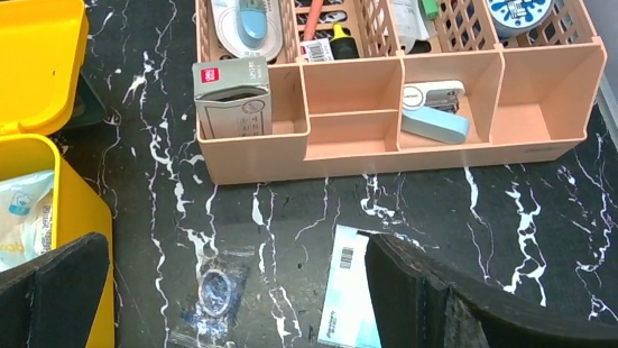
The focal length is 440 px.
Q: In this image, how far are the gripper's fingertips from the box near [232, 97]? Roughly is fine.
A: Approximately 8 in
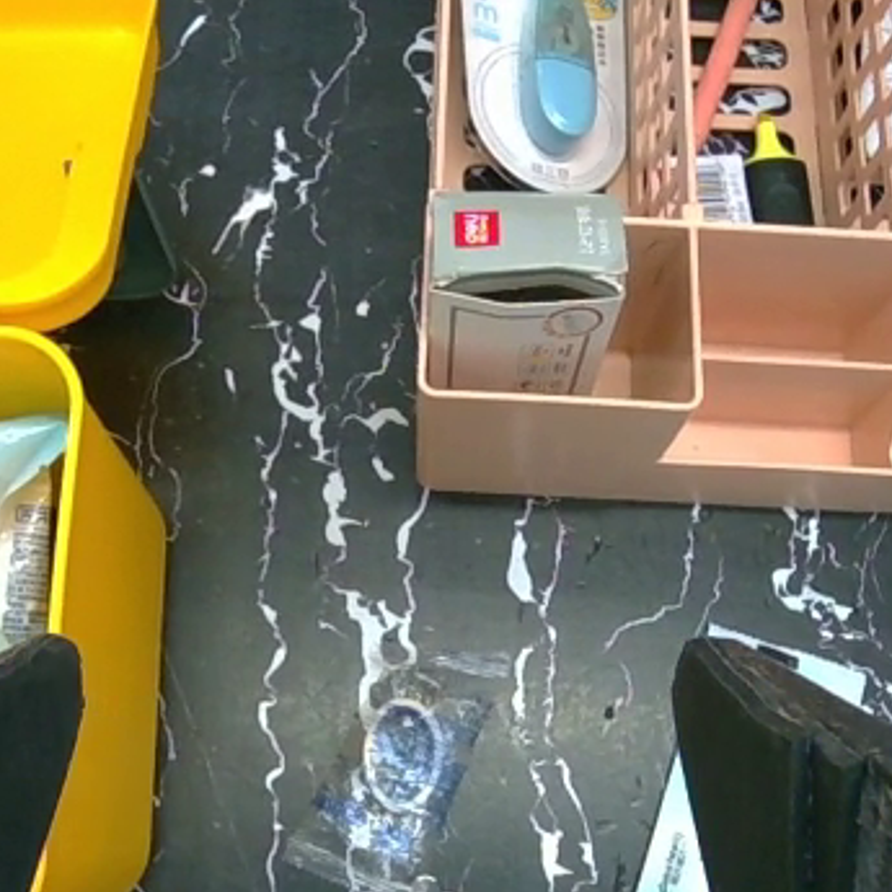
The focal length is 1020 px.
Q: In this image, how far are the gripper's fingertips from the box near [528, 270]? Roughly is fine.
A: Approximately 6 in
